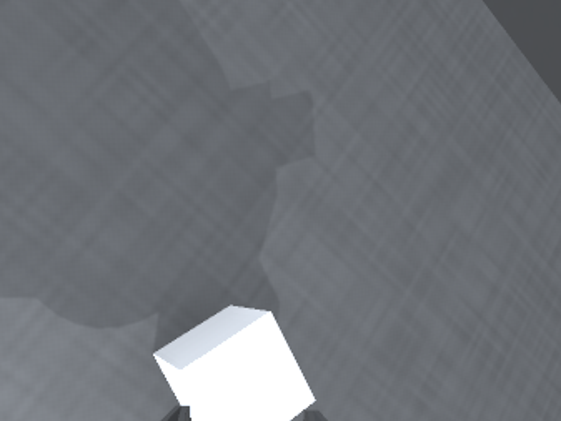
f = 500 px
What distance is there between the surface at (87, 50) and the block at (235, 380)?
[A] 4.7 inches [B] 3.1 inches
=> A
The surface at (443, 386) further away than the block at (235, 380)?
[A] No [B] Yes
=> B
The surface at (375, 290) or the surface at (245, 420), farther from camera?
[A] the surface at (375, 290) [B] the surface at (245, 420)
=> A
